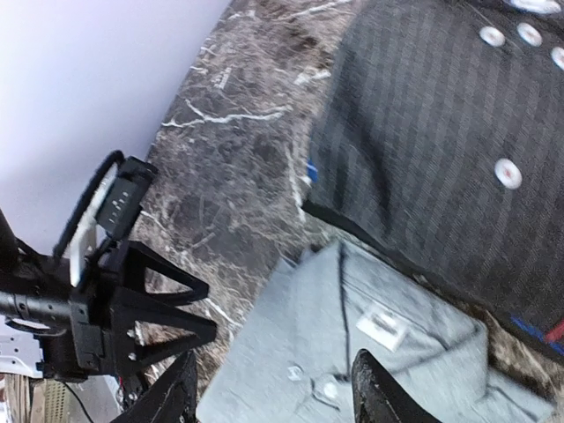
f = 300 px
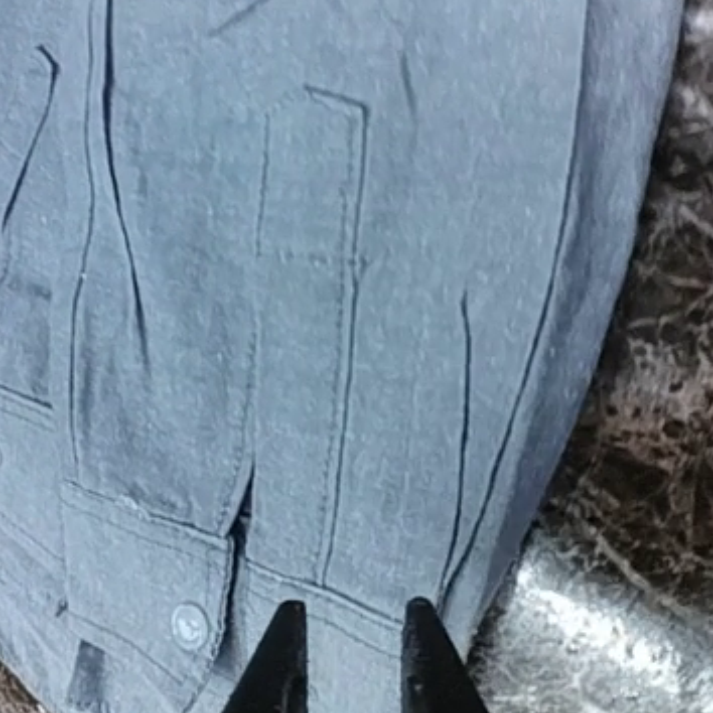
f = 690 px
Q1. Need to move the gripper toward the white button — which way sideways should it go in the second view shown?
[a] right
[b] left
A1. [b] left

